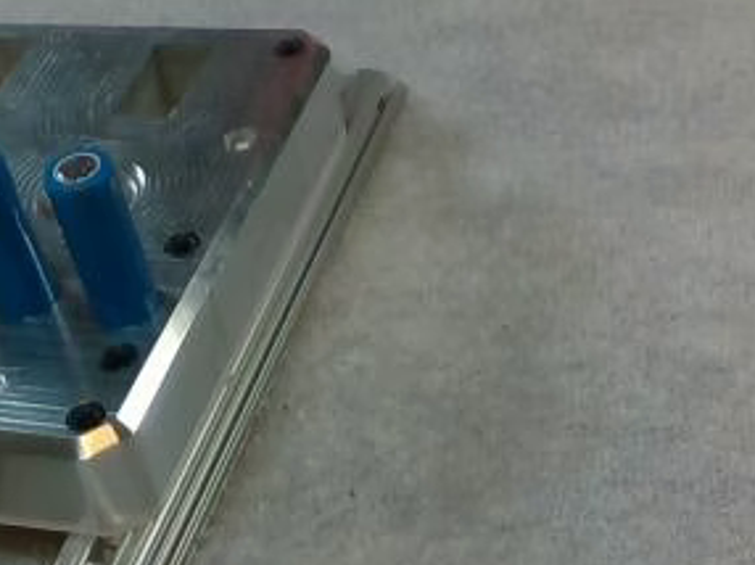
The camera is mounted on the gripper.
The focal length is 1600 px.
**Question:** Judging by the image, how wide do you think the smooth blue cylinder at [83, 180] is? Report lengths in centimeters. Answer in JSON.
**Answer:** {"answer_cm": 1.8}

